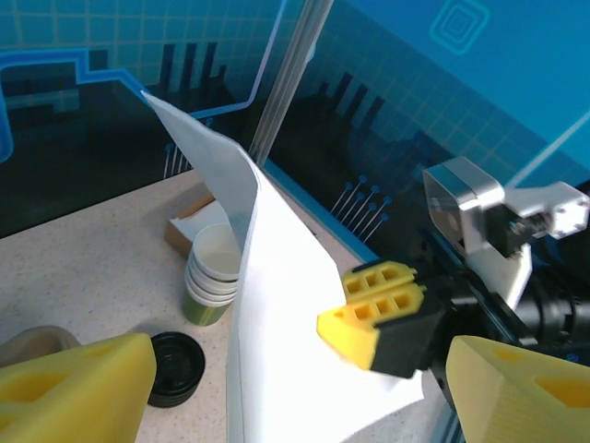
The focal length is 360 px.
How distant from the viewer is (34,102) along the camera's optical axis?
457 mm

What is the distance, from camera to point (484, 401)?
2.98 inches

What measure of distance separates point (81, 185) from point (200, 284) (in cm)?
30.7

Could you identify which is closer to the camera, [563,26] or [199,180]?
[563,26]

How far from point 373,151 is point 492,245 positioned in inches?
24.40

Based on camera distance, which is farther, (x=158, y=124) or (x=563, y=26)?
(x=158, y=124)

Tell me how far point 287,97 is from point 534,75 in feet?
1.602

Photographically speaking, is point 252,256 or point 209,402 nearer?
point 252,256

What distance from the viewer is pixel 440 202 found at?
0.198m

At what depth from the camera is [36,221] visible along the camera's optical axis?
585 millimetres

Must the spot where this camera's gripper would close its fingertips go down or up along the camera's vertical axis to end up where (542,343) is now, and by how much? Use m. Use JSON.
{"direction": "down", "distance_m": 0.041}

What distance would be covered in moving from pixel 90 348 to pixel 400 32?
72.0cm

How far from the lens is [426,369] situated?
0.223m

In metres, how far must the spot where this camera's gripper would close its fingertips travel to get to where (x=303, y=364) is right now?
0.112

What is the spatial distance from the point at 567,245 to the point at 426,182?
3.81 inches

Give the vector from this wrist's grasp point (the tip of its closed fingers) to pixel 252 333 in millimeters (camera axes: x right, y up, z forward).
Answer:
(-21, -17, 72)

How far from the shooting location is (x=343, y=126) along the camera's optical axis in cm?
79.6

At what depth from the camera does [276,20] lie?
0.682m

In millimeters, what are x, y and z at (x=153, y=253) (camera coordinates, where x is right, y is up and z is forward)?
(-252, -58, 638)

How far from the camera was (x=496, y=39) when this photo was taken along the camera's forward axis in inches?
22.33

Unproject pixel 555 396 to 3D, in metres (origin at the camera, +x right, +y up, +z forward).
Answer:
(0.051, -0.034, 0.069)

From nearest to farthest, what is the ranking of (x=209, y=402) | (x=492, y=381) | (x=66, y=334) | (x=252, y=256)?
(x=492, y=381), (x=252, y=256), (x=66, y=334), (x=209, y=402)

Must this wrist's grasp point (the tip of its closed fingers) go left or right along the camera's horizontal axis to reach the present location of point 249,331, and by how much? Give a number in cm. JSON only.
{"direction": "left", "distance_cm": 2.2}

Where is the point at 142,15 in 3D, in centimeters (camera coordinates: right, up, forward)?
(-20.8, 28.0, 48.4)

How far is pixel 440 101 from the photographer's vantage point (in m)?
0.655

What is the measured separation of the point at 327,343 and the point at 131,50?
500 mm

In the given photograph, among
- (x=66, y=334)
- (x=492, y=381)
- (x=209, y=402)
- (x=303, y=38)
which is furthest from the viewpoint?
(x=303, y=38)
